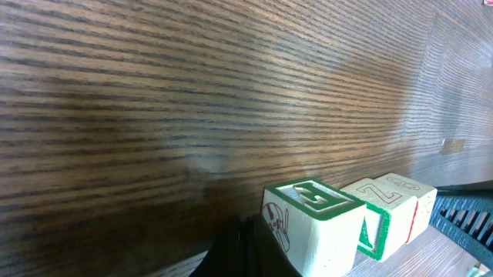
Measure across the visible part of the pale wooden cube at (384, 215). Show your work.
True span ≈ 3.9 cm
Edges: (374, 180), (395, 251)
Span in the image = sqrt((395 - 374)^2 + (251 - 180)^2) = 74 px
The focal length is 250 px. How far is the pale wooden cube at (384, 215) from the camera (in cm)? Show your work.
Depth = focal length * true span / span in the image = 250 * 3.9 / 74 = 13.2 cm
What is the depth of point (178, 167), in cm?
7.7
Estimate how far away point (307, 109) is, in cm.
10.7
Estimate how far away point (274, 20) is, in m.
0.086
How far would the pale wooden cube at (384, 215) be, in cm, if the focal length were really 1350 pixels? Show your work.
Depth = focal length * true span / span in the image = 1350 * 3.9 / 74 = 71.1 cm
